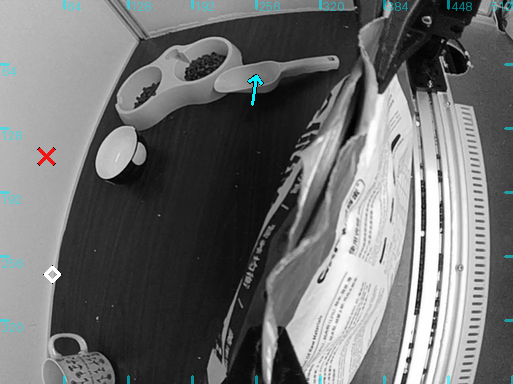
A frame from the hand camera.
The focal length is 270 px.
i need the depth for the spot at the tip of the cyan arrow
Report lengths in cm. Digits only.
44.1

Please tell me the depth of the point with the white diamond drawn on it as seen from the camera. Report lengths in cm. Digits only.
49.8

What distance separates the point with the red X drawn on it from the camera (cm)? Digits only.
48.0

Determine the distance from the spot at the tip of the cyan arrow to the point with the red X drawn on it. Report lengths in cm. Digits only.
50.8

